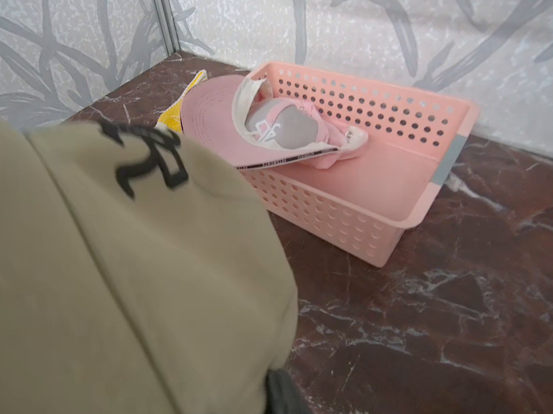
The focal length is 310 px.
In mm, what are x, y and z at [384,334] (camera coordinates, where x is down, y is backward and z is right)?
(114, -328, 99)

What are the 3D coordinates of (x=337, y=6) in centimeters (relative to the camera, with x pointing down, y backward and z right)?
(-30.5, -53.4, 9.4)

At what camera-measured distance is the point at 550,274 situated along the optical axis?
36.8 centimetres

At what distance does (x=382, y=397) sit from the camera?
0.294 m

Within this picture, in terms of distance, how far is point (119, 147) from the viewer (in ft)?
0.313

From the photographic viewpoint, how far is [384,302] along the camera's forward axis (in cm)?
34.8

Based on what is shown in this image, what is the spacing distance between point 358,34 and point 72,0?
1.899 feet

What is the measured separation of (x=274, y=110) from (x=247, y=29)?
330 millimetres

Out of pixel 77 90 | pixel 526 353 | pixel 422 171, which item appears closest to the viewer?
pixel 526 353

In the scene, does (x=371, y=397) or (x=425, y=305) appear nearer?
(x=371, y=397)

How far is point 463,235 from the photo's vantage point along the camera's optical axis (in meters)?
0.399

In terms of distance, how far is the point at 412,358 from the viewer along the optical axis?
1.033 feet

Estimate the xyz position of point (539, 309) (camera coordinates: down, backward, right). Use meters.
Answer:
(0.088, -0.346, 0.237)

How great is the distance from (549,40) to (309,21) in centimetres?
32.0

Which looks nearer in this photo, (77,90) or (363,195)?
(363,195)

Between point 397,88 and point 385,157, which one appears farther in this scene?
point 385,157

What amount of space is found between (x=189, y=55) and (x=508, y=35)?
1.968ft

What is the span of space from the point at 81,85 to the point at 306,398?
0.750 meters

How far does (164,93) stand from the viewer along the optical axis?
2.104ft

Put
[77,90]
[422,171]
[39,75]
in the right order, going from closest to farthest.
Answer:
[422,171], [39,75], [77,90]

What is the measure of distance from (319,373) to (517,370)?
161 millimetres

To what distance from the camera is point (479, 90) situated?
0.502 m

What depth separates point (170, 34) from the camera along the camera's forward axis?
30.90 inches
